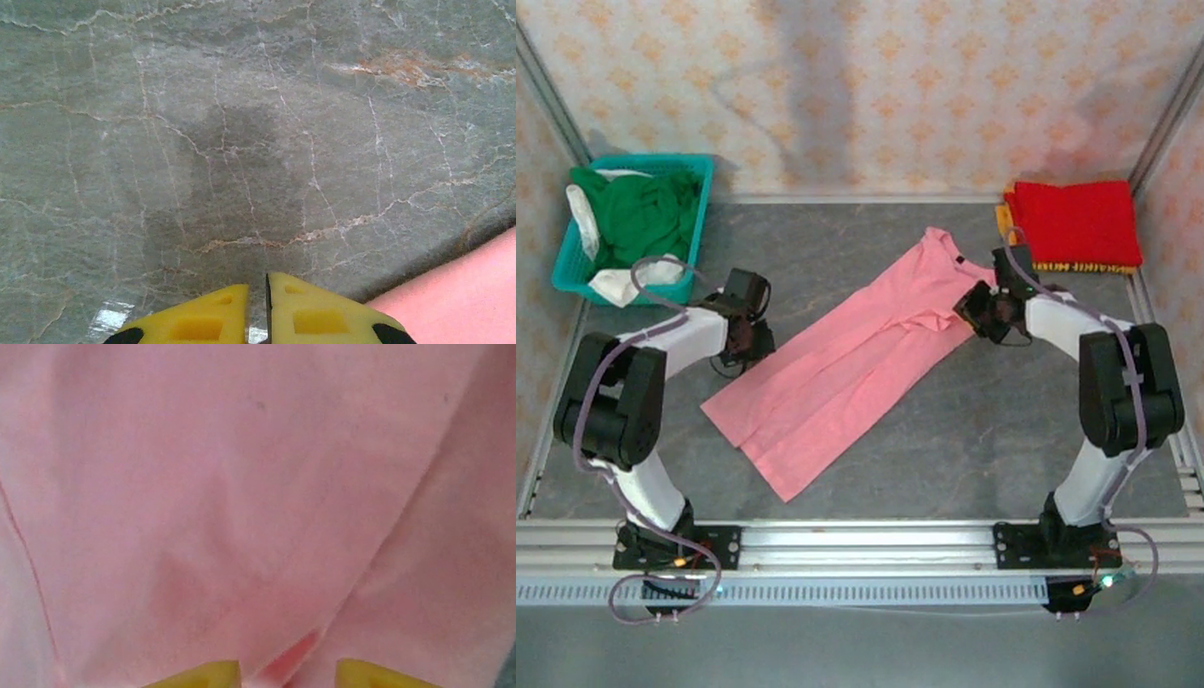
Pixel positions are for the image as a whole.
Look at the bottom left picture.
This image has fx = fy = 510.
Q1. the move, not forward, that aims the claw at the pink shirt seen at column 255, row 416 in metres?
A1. 0.008 meters left, 0.035 meters up.

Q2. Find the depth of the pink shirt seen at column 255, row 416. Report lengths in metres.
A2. Around 0.121 meters.

